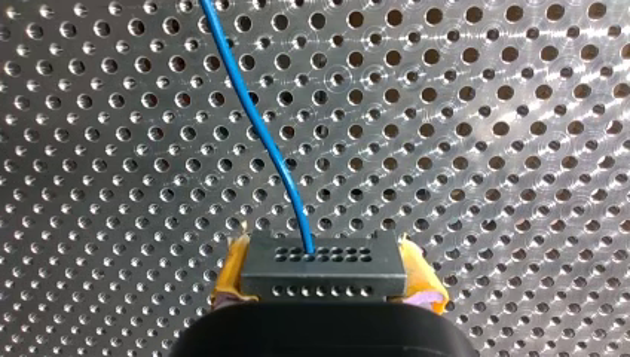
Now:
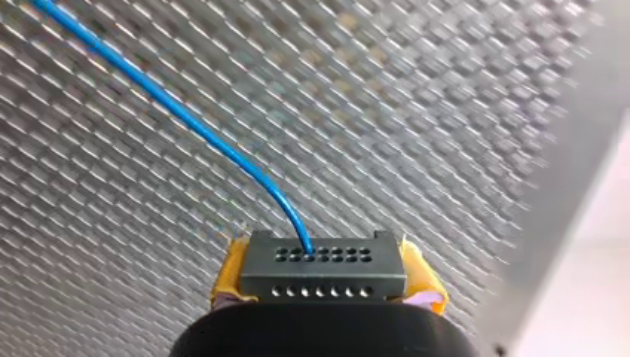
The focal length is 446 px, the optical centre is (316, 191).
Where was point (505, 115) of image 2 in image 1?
out of view
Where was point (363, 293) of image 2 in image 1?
moved
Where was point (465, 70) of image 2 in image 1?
out of view
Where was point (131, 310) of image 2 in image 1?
out of view
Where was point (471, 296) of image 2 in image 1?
out of view
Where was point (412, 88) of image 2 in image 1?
out of view
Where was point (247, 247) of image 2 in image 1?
on the gripper
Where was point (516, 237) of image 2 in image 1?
out of view
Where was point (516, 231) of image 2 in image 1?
out of view
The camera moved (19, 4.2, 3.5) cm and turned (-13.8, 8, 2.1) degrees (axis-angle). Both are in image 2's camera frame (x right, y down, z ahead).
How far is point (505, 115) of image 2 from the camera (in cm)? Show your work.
Match in image 1: out of view, so can't triangulate
Estimated depth ~ 29.4 cm
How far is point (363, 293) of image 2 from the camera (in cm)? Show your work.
Match in image 1: it moved, so can't triangulate
Estimated depth ~ 11.3 cm
